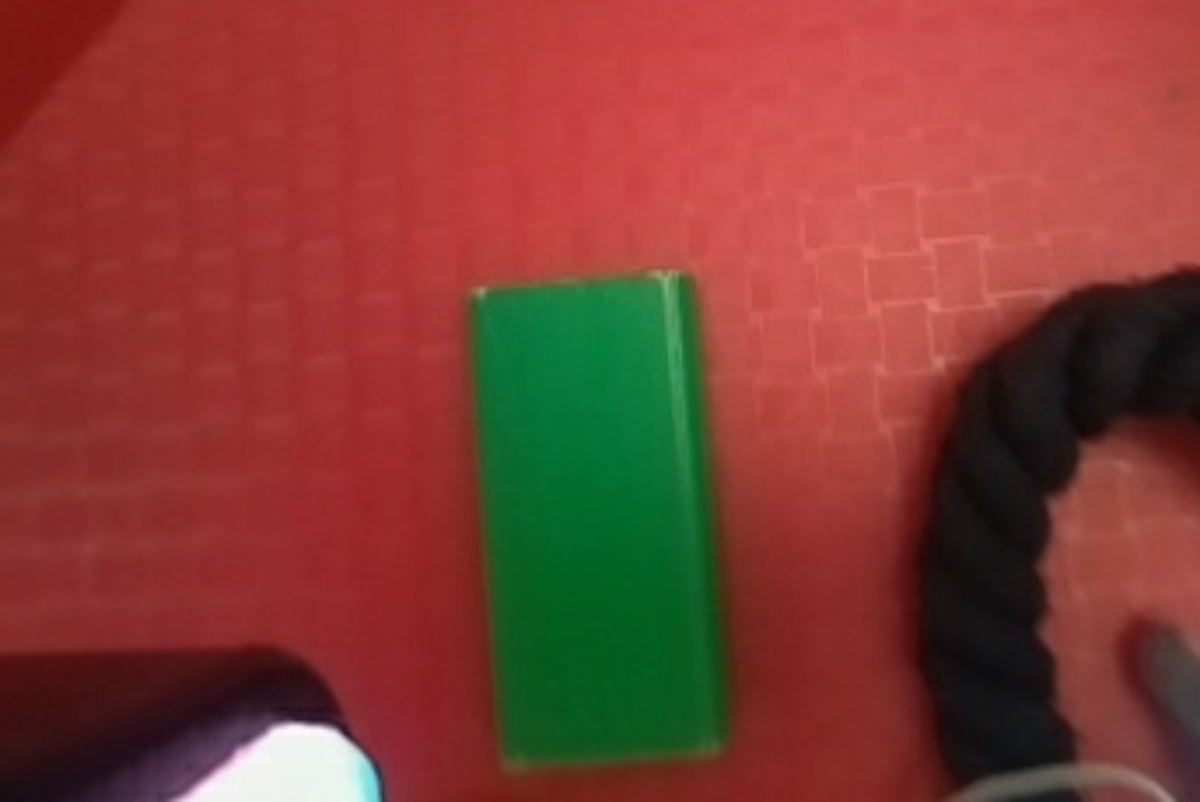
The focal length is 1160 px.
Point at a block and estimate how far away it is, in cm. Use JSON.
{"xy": [593, 516], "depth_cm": 15.1}
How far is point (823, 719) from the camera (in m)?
0.16
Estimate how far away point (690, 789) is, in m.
0.16
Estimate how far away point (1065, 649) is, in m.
0.16
